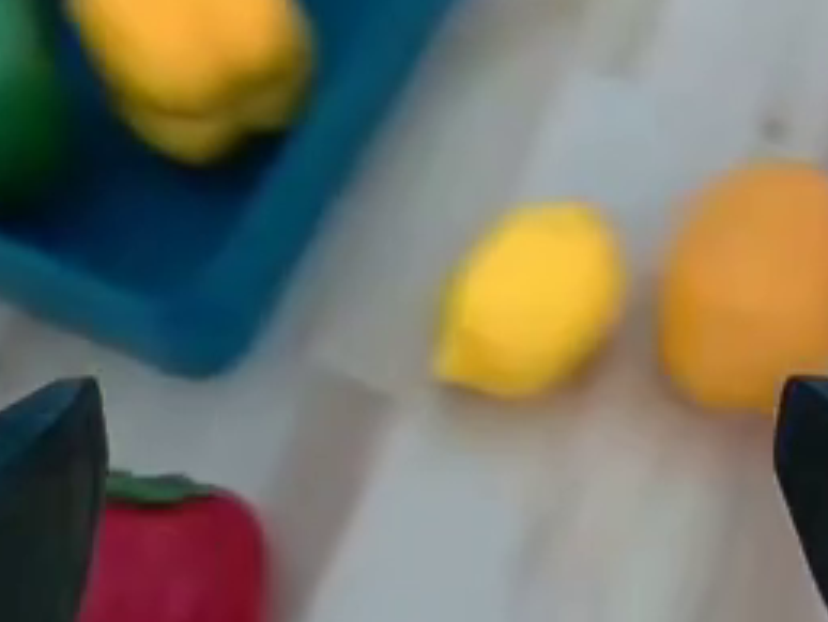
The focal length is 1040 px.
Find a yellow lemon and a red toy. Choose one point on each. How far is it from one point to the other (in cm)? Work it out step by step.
Yellow lemon: at (534, 296), depth ≈ 28.9 cm
Red toy: at (155, 604), depth ≈ 23.2 cm
Gap across the image ≈ 11.6 cm
Depth gap = 28.9 - 23.2 = 5.7 cm
Distance = √(gap across the image² + depth gap²) = √(11.6² + 5.7²) = 12.9 cm
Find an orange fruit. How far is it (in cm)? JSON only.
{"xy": [765, 280], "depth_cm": 27.9}
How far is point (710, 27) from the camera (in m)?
0.394
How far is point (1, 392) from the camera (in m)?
0.330
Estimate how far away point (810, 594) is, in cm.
28.2
